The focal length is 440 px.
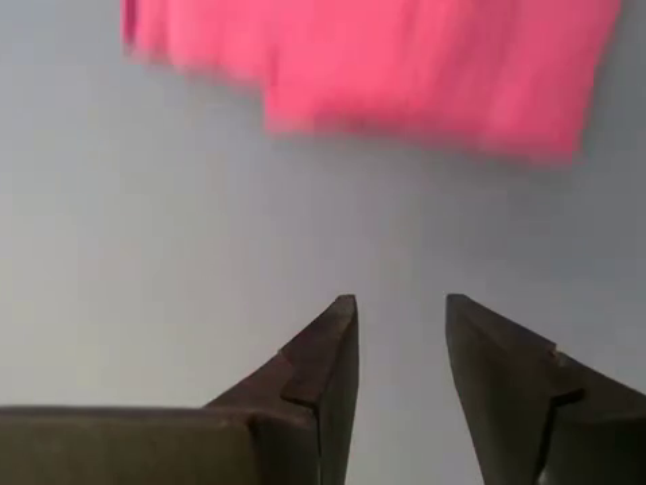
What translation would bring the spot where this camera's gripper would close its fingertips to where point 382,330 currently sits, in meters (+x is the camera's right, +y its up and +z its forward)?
(0.000, -0.008, 0.031)

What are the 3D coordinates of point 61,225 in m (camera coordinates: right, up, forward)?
(-0.105, 0.007, 0.184)

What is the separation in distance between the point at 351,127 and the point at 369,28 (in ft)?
0.09

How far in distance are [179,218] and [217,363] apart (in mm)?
57

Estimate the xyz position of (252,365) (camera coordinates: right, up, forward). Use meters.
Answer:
(-0.026, -0.046, 0.165)

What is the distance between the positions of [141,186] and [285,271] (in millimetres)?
61

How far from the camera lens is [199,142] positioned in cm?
14.5

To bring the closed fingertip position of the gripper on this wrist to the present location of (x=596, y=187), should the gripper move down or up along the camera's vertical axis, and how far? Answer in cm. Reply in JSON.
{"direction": "up", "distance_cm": 3.4}

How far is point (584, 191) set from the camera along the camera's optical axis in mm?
105

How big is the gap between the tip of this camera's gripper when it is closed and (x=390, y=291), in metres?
0.03

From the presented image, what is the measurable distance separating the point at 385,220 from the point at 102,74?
0.11 metres

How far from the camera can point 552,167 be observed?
0.11 m

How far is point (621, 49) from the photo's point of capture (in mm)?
94

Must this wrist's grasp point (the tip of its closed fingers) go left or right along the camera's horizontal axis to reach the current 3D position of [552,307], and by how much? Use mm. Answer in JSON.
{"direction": "right", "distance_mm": 44}

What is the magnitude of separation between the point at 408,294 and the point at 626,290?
0.06 m

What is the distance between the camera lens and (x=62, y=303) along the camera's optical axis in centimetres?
19.8

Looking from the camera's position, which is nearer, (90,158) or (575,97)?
(575,97)

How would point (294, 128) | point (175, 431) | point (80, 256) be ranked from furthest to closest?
point (80, 256), point (294, 128), point (175, 431)

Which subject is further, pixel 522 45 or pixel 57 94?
pixel 57 94

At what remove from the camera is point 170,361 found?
0.598 feet

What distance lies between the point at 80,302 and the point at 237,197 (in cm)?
9.7

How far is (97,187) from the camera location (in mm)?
169

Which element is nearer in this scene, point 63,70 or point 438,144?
point 438,144

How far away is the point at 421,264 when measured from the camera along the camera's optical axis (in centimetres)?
12.7

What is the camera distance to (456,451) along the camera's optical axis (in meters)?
0.14

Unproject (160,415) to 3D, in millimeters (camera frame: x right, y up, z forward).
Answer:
(-13, -14, 36)

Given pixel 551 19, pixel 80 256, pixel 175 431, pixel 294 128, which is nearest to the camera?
pixel 175 431
